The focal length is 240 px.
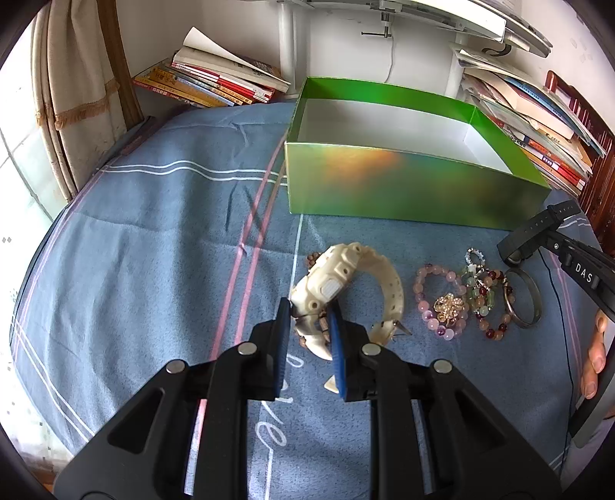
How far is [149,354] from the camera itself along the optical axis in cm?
13.2

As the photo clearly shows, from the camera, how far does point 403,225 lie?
0.666 feet

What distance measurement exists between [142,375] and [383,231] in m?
0.229

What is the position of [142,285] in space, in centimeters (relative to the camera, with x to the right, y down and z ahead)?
(-14.2, 3.5, 16.6)

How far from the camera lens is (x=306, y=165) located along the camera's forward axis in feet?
0.544

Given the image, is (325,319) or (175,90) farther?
(175,90)

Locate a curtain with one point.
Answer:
(73, 96)

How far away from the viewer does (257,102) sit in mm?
368

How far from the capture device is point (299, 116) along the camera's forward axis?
21.6 cm

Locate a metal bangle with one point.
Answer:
(527, 300)

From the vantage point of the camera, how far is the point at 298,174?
174mm

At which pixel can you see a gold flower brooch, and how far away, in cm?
[447, 307], 14.1 cm

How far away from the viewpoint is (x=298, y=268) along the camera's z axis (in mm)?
178

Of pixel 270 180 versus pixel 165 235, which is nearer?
pixel 165 235

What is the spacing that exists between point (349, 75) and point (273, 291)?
506 millimetres

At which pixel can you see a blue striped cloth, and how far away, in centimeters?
(153, 250), 18.8 centimeters

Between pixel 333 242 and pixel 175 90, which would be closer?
pixel 333 242

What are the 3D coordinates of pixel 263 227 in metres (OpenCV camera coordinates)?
(-0.037, -0.015, 0.203)

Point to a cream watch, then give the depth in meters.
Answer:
[338,280], 0.103 meters

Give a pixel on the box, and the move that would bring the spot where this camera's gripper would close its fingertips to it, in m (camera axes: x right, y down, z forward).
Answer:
(404, 184), offset (0.076, -0.081, 0.040)

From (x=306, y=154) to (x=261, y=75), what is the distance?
312 mm

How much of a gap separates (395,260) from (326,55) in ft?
1.576

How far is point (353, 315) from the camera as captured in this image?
0.508ft
